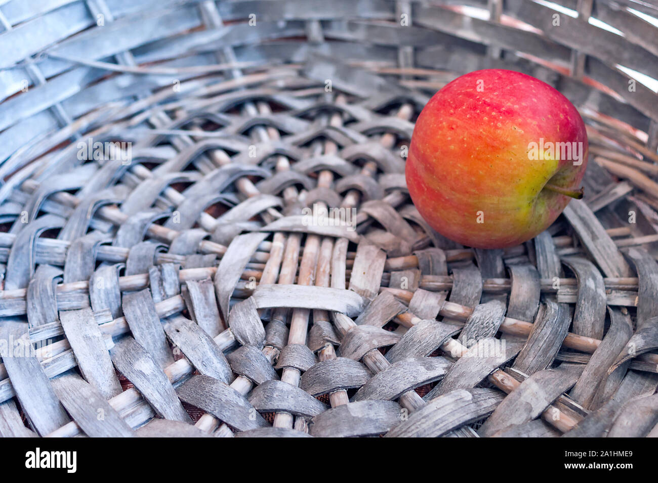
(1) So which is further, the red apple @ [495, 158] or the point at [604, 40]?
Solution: The point at [604, 40].
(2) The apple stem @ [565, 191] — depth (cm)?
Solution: About 32.2 cm.
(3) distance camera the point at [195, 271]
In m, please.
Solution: About 0.343 m.
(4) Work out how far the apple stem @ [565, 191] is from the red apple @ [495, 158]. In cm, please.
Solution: About 3.2 cm.
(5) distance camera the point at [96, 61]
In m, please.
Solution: About 0.409 m.
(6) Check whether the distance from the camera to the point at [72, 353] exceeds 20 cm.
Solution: Yes.
